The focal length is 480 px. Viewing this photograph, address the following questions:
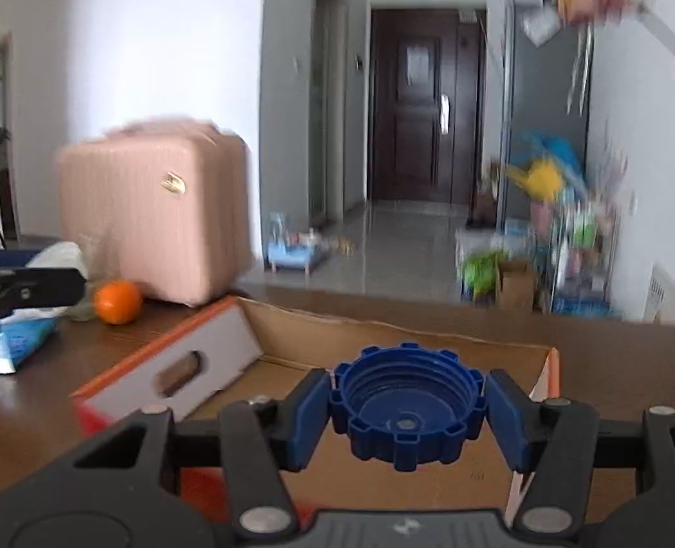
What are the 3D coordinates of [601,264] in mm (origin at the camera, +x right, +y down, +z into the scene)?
(1138, -38, 1855)

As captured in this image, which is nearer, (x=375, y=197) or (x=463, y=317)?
(x=463, y=317)

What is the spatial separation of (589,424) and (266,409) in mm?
67

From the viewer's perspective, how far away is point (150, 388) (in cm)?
38.4

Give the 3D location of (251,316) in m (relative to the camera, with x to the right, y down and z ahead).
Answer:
(-0.091, 0.045, 0.498)

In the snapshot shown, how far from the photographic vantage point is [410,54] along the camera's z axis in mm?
4434

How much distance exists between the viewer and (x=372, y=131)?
4.81 m

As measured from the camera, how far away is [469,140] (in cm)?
451.7

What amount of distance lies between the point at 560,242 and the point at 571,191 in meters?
0.36

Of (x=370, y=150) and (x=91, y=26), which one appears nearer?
(x=91, y=26)

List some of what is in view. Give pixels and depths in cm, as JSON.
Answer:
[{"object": "blue notched cap", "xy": [407, 406], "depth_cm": 13.3}, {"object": "open cardboard box", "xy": [228, 355], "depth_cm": 47.9}]

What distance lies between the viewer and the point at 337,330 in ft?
1.51

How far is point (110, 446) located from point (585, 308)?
199.9cm

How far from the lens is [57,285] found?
179 millimetres

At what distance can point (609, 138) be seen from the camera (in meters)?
2.06

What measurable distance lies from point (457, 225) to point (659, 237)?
9.870 feet

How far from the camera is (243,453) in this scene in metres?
0.08

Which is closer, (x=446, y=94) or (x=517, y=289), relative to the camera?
(x=517, y=289)
